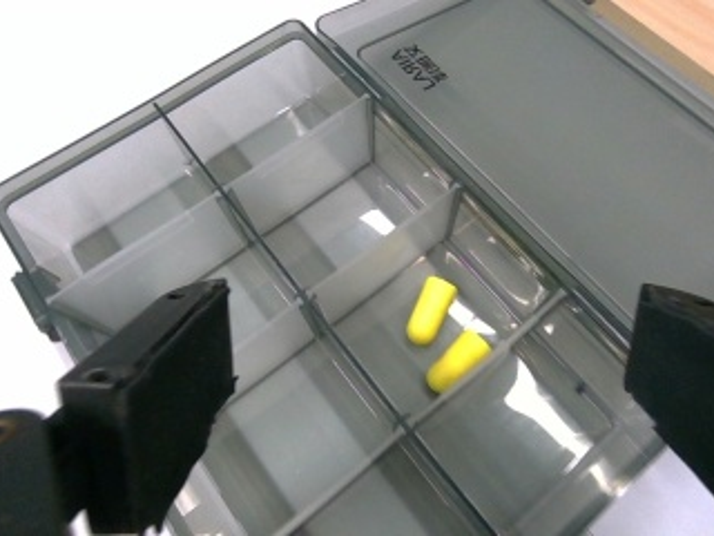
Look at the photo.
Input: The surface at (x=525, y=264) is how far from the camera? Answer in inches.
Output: 7.4 in
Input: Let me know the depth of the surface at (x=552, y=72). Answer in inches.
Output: 8.5 in
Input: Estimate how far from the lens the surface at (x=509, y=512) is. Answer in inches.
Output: 6.3 in
